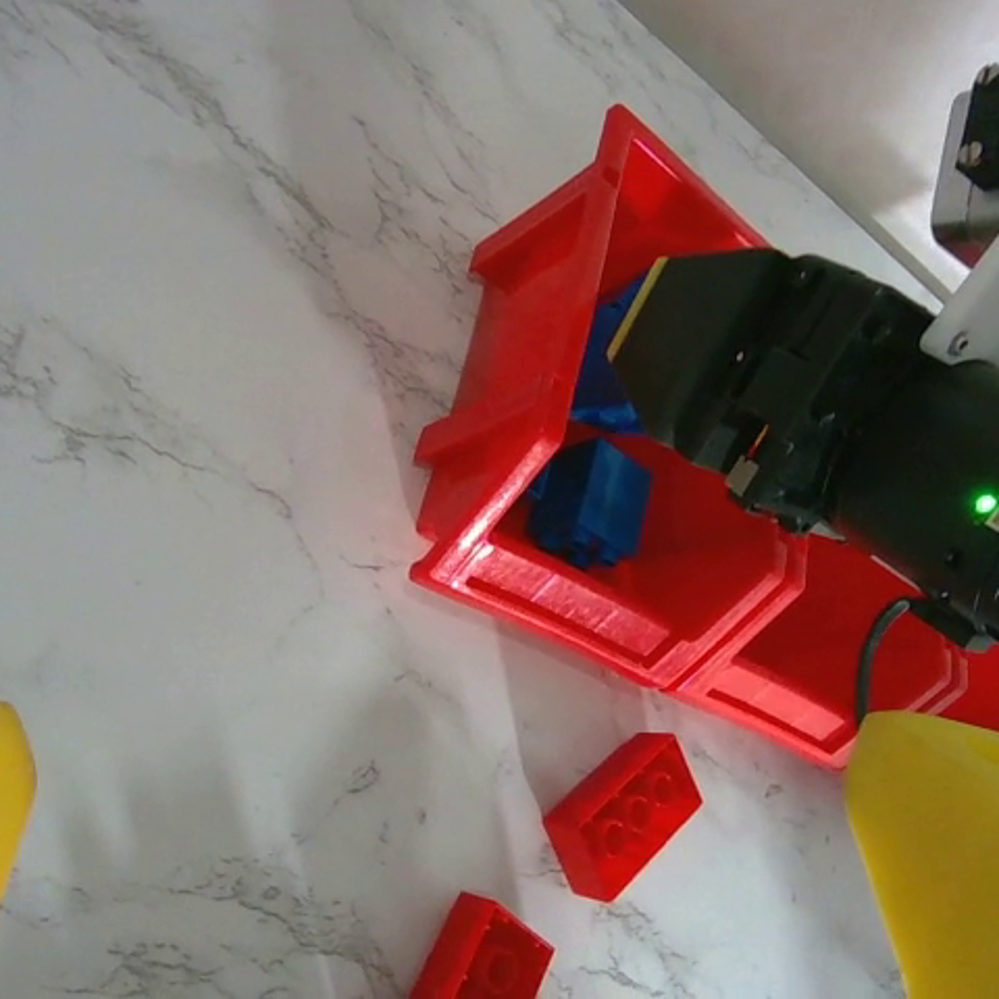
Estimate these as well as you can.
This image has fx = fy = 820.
What is the lateral distance, with direction, from the gripper tips to the blue lego at (602, 404)? No need to be exact. Should be 0.06 m to the right.
How far is the red lego at (621, 816) from the tool's pointing line, up or down, in the wrist camera image? No need to be exact. Move 0.18 m down.
Estimate how much forward motion is left before the fingertips come level with the red lego at (621, 816). No need to be exact. The red lego at (621, 816): 0.14 m.
how much further does the gripper need to advance to be level with the blue lego at (602, 404)
No need to be exact. Around 0.22 m to go.
So is the red lego at (621, 816) left of the fingers, or right of them? It's right for the red lego at (621, 816).
